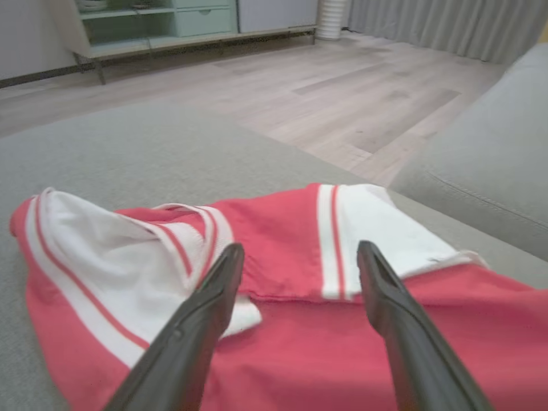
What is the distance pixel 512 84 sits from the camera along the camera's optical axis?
75.1cm

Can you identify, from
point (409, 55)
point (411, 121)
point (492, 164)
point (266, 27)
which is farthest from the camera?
point (409, 55)

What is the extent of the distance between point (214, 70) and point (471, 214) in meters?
1.956

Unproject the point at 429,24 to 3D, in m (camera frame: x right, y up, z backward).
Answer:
(1.628, 1.897, -2.914)

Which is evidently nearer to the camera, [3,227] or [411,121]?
[3,227]

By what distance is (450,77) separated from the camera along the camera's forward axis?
2105 millimetres

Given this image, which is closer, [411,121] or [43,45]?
[411,121]

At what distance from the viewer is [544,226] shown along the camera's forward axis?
0.314 m

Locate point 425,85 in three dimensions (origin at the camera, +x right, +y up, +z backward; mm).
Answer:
(1033, 817, -1891)

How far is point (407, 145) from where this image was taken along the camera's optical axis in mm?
1197

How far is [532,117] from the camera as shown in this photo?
0.509m

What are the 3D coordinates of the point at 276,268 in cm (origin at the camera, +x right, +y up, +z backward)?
(0.2, -4.0, -17.7)

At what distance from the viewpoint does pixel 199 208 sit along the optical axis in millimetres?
202

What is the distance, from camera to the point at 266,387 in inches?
4.81

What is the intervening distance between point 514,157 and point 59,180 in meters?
0.581

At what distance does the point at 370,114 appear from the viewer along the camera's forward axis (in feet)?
4.769

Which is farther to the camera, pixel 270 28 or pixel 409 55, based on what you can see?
pixel 409 55

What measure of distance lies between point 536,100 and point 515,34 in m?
2.809

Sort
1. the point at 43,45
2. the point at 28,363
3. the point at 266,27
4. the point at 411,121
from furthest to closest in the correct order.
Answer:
the point at 266,27 > the point at 43,45 > the point at 411,121 > the point at 28,363

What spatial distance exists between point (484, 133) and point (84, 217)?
1.880 feet

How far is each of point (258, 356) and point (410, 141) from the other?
1.296 meters

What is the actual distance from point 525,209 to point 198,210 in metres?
0.396

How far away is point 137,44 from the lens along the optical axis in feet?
5.623
